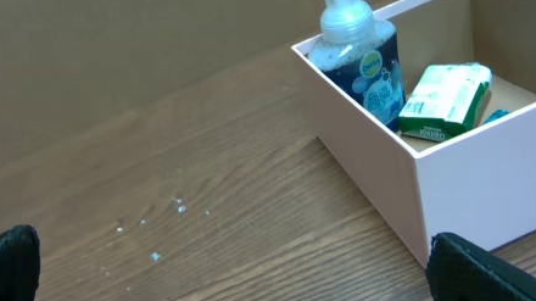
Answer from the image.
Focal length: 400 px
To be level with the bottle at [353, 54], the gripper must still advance 23.3 centimetres.
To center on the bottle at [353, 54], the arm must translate right.
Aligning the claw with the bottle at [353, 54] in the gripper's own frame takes 9.2 centimetres to the right and 3.0 centimetres down.
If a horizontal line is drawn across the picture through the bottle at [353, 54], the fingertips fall below it.
